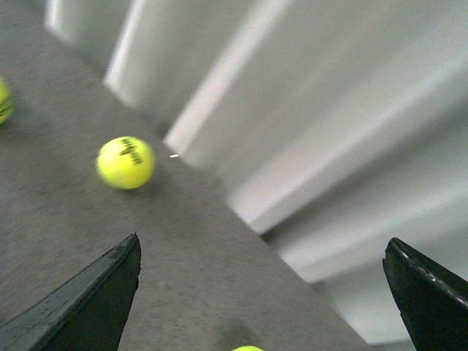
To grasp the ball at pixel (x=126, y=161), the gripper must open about 7 centimeters.
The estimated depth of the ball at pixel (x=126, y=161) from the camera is 36 centimeters.
